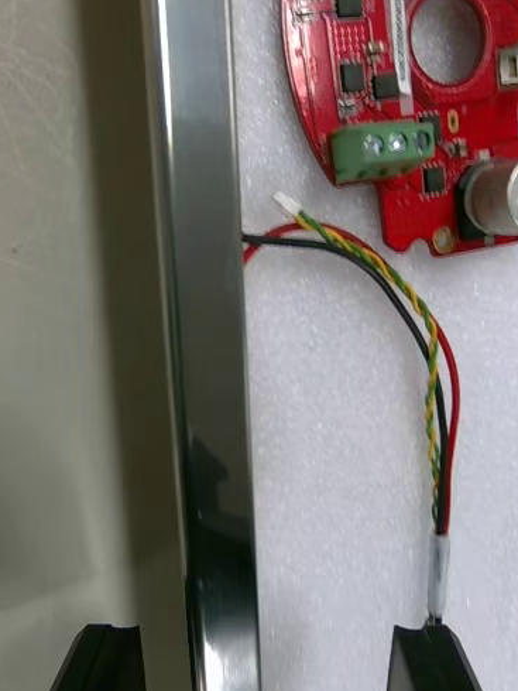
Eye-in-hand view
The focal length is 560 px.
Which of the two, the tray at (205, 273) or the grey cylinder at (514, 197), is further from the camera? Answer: the grey cylinder
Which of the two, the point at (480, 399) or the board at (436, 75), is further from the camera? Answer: the point at (480, 399)
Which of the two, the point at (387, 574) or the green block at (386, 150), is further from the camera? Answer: the point at (387, 574)
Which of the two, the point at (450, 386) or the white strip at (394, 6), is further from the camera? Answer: the point at (450, 386)
